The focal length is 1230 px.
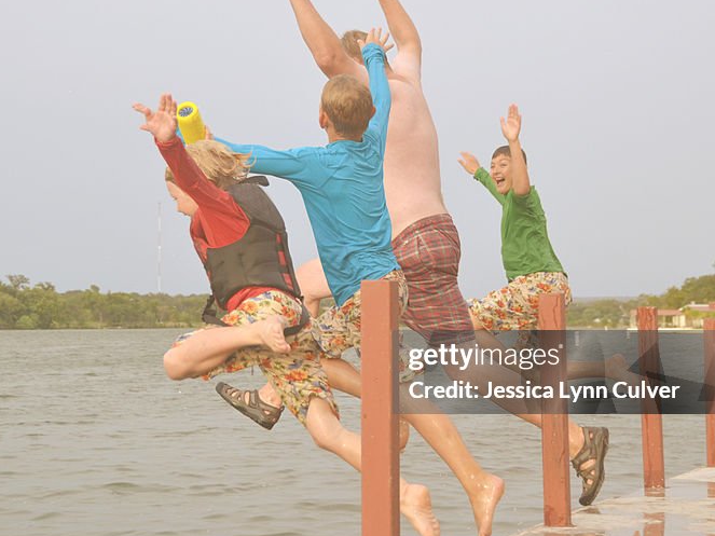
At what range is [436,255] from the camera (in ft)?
19.1

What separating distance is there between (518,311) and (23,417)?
26585 millimetres

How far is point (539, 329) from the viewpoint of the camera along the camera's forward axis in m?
6.95

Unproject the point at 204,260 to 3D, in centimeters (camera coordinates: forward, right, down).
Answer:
(522, -65, -3)

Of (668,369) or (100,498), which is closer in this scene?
(100,498)

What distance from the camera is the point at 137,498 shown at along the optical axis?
615 inches

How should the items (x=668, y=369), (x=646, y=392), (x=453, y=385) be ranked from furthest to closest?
(x=668, y=369)
(x=646, y=392)
(x=453, y=385)

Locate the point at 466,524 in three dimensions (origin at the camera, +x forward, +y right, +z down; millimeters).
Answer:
(12361, 1079, 2550)

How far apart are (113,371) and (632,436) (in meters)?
40.6

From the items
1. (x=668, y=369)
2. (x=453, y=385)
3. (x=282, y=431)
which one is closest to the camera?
(x=453, y=385)

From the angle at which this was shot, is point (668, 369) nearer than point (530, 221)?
No

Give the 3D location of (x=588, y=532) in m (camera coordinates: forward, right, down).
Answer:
(6.81, 1.25, 1.44)

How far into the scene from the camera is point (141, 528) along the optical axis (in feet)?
42.3

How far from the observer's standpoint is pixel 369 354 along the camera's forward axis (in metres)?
4.68

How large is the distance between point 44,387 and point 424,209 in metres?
42.9

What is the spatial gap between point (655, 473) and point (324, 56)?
14.9 feet

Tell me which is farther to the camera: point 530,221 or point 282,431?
point 282,431

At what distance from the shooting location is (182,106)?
17.0 ft

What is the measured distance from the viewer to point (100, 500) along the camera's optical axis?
15.4 m

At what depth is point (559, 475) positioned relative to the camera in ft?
22.4

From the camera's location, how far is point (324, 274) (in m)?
5.56

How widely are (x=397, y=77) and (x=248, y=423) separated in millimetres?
25934

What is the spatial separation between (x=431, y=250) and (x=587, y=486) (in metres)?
1.81
